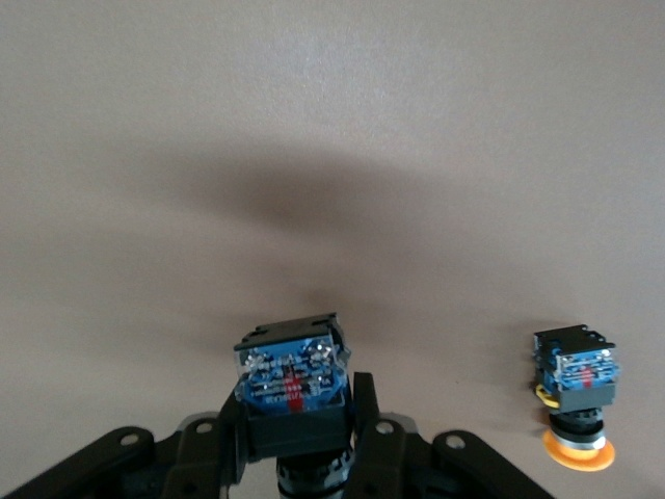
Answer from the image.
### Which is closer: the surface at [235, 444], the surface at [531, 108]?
The surface at [235, 444].

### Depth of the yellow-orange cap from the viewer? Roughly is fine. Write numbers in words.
Twenty-four centimetres.

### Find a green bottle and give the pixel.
Not found.

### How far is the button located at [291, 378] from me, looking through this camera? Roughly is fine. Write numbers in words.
Thirteen centimetres.

